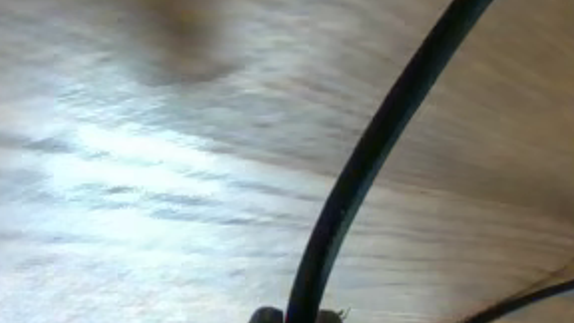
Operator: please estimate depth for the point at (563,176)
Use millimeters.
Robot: Roughly 161 mm.
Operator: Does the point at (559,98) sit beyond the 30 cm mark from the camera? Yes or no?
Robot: No.
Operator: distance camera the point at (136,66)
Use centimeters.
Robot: The depth is 8.7 cm.
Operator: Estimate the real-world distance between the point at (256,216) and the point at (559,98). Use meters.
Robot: Looks like 0.067 m.
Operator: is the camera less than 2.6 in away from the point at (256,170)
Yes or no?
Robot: No.
